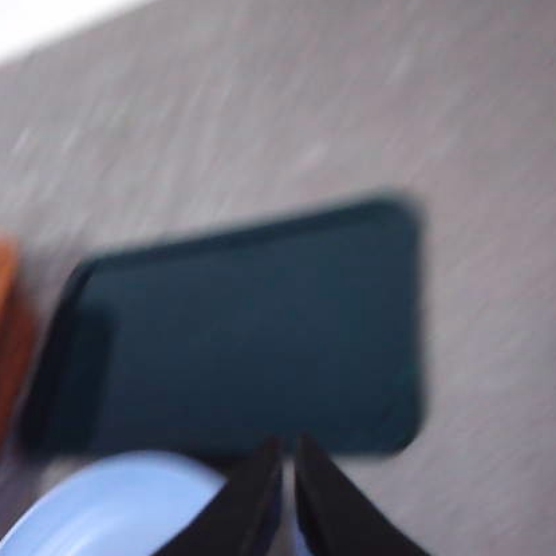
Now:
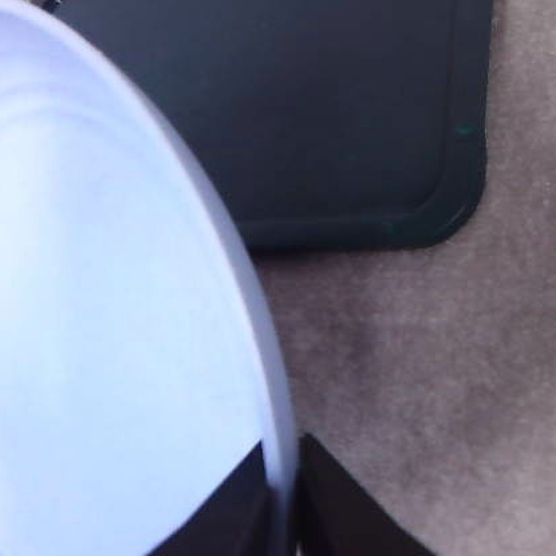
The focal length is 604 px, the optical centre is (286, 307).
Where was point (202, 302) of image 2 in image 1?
hidden
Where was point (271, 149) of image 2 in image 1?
[268, 380]
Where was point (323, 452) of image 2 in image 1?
on the gripper
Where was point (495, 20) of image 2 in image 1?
[427, 303]
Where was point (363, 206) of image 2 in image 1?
[339, 425]
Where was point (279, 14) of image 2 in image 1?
[276, 287]
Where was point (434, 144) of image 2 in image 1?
[390, 382]
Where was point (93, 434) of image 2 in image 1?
out of view
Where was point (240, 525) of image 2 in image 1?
on the gripper
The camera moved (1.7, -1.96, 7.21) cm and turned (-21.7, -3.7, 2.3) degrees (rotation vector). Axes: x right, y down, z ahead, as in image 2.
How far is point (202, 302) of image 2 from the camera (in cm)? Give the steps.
In image 1: hidden, so can't triangulate
Depth by eye: about 13.1 cm
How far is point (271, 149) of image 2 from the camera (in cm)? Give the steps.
In image 1: (268, 380)
Lens distortion: small
Corrected for the turn = (268, 380) rotated by (21.7, 3.7, -2.3) degrees = (306, 147)
Parallax in x = 306 - 271 = 35 px
Pixels from centre = 306 - 286 = 20 px
Depth = (focal length * move right - pixels from centre * move ahead) / parallax = (604 * 1.7 - 20 * 7.21) / 35 = (1026.8 - 144.2) / 35 = 882.6 / 35 = 25.2 cm
